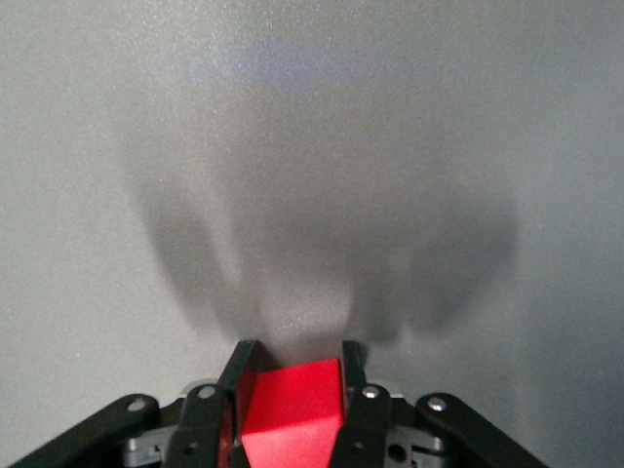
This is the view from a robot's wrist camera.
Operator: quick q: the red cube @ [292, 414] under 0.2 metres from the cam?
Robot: Yes.
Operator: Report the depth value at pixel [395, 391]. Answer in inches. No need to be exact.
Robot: 5 inches.
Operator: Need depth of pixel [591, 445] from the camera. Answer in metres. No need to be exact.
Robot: 0.16 metres.
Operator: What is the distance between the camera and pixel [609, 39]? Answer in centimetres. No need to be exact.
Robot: 12 centimetres.
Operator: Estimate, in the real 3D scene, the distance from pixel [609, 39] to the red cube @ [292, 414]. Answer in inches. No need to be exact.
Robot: 6 inches.
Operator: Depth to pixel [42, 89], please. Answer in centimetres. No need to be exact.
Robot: 13 centimetres.
